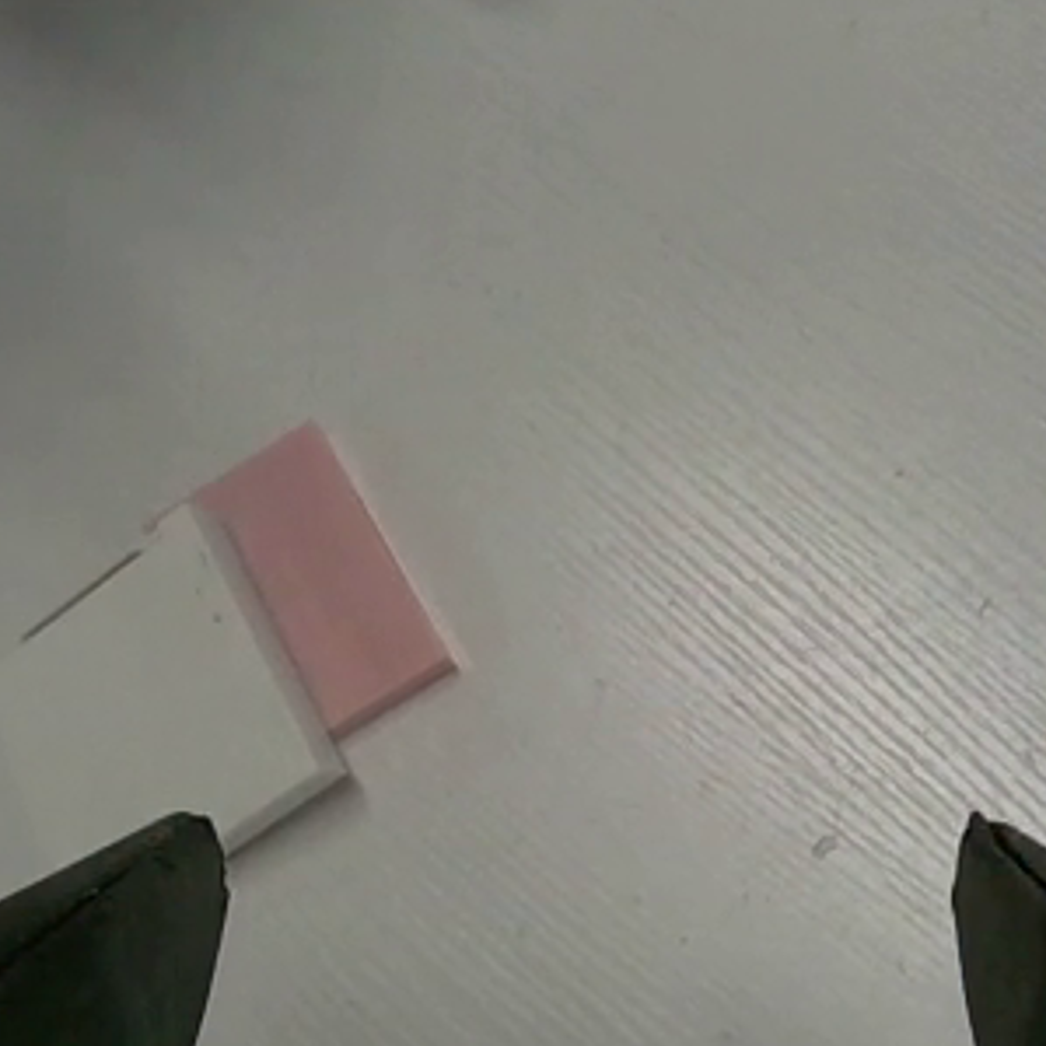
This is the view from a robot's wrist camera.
More than 8 cm wide: is that true of the matte pink square at pixel (351, 624)?
[A] No [B] Yes
A
Tell me the distance from the viewpoint to the white square at pixel (148, 704).
[A] 255 cm [B] 33 cm [C] 128 cm [D] 65 cm
B
